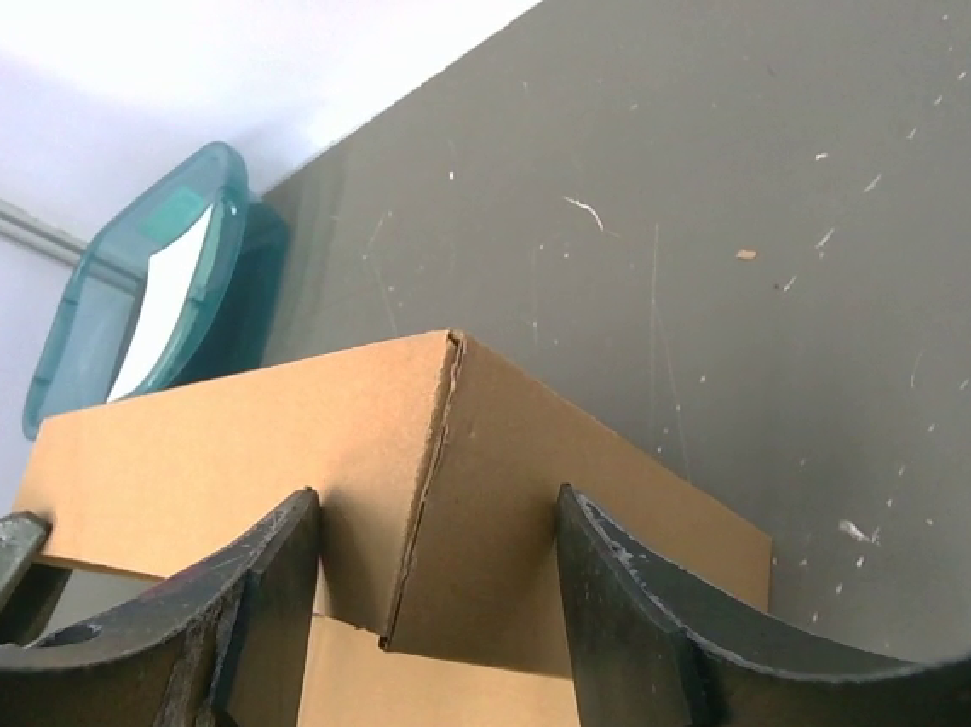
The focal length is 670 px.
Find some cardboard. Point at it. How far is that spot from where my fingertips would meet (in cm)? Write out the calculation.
Where the fingertips would meet: at (444, 505), depth ≈ 14.9 cm
Cardboard: at (436, 455), depth ≈ 13.1 cm
Forward = object depth − fingertip depth = 13.1 − 14.9 = -1.8 cm
Right of the fingertips ≈ -0.1 cm
Down from the fingertips ≈ -1.2 cm
Straight-line distance = √(forward² + right² + down²) = √((-1.8)² + (-0.1)² + (-1.2)²) = 2.2 cm
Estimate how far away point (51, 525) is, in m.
0.27
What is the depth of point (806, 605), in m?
0.24
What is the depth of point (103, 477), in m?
0.24
